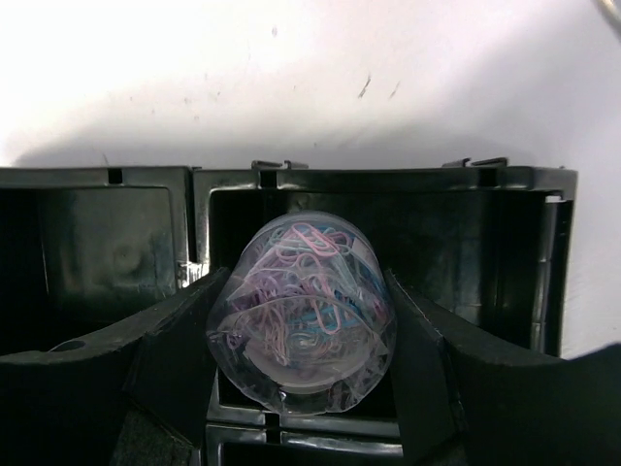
| more remote of the spot at <551, 42> and the tray at <117, 179> | The spot at <551, 42>. |
| more remote of the spot at <549, 353> and the spot at <590, 190> | The spot at <590, 190>. |
| more remote of the spot at <515, 245> and the spot at <18, 209> | The spot at <18, 209>. |
| more remote of the spot at <430, 320> and the spot at <366, 134> | The spot at <366, 134>. |
